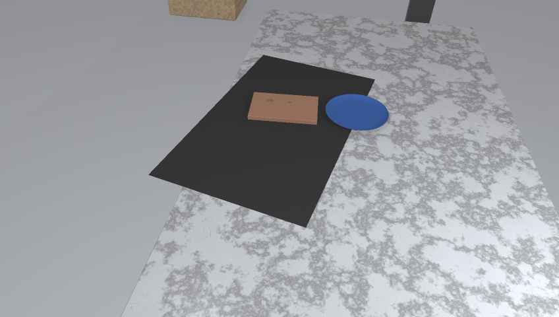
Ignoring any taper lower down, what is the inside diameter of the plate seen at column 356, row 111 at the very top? 0.174 meters
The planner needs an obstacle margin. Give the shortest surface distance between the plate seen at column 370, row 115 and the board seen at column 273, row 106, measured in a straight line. 0.022 meters
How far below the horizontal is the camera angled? 41 deg
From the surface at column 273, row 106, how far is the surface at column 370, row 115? 0.275 meters
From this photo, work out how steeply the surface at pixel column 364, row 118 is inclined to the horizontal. 0 deg
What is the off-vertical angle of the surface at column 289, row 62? 90 deg
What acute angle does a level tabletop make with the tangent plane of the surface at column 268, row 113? 1 deg
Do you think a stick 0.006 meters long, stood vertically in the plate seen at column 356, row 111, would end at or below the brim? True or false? true
